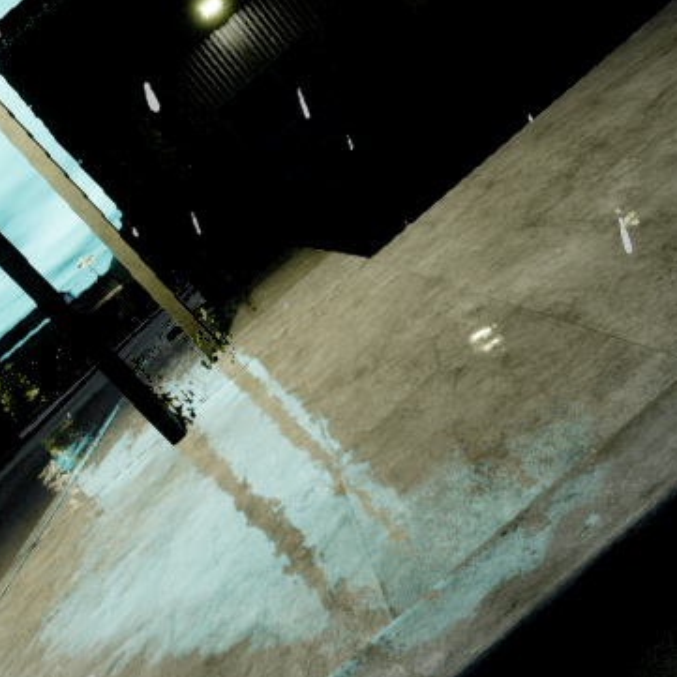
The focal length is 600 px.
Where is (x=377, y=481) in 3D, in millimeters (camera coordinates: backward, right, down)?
(-2722, 168, 627)

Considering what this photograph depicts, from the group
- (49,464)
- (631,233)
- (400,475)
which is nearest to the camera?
(400,475)

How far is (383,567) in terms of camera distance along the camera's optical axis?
7.25ft

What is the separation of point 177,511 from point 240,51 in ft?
41.5

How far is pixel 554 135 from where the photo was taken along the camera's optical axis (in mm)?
5501

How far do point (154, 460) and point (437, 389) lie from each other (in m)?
4.03

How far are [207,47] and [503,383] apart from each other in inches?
543

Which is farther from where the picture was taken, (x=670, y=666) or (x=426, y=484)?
(x=426, y=484)

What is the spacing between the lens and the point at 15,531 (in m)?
10.4

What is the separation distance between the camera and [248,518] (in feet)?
11.0

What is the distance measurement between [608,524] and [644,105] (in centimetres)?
381

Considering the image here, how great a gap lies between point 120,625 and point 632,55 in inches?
257

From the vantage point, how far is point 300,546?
2.73 meters

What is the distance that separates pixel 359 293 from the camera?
5823mm

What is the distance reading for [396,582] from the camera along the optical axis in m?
2.10

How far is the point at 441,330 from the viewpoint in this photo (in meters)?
3.61

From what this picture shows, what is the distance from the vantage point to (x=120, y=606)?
3.61 metres

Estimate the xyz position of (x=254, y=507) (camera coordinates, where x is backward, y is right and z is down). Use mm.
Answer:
(-3433, -484, 945)

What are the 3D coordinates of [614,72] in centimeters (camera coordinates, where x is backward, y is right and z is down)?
(-589, 271, -263)

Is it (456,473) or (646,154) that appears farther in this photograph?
(646,154)

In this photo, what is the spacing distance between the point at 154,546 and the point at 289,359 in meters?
2.13

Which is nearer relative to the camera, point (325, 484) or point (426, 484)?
point (426, 484)

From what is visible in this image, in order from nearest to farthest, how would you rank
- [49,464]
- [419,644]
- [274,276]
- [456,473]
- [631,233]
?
1. [419,644]
2. [456,473]
3. [631,233]
4. [274,276]
5. [49,464]
